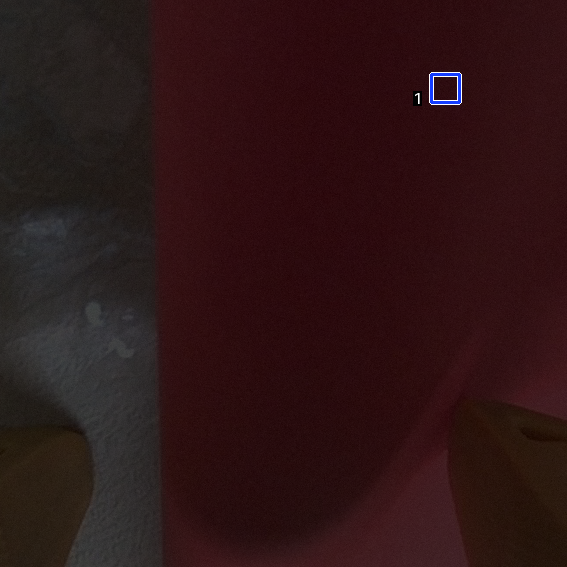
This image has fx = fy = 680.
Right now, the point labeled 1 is 5.5 cm from the gripper tips.
